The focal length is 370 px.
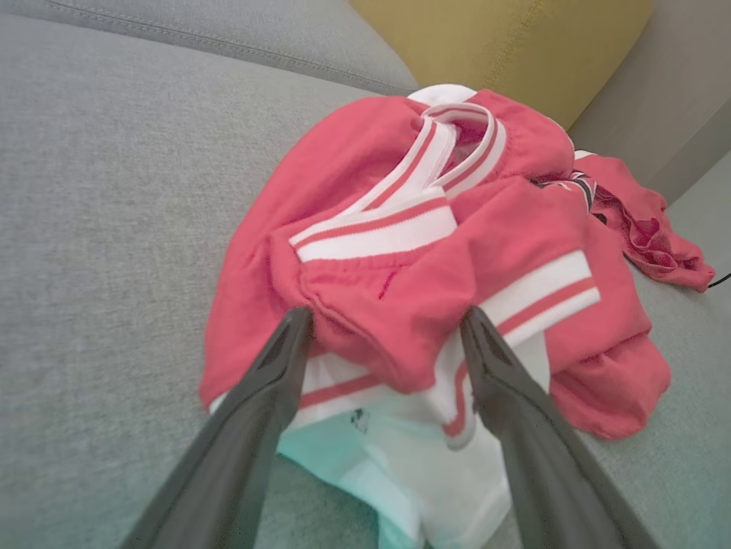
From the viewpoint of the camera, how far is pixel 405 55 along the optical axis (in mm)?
657

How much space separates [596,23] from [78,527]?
0.828m

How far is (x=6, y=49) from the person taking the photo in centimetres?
18.4

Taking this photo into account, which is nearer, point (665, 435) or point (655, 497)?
point (655, 497)

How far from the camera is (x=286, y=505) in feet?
0.350

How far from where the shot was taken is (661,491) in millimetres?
177

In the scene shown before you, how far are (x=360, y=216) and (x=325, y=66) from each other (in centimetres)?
45.6

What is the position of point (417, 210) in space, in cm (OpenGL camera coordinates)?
(1.9, 2.3, -13.6)

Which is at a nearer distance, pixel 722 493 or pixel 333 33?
pixel 722 493

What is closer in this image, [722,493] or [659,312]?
[722,493]

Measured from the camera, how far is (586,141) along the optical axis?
721 mm

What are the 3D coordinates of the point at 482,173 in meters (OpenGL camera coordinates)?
(0.053, 0.046, -0.167)

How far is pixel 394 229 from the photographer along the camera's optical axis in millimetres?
131

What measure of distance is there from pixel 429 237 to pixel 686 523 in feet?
0.685

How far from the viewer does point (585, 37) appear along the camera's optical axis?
0.604 meters

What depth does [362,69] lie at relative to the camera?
560mm

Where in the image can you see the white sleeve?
[400,458]

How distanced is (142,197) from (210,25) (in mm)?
380
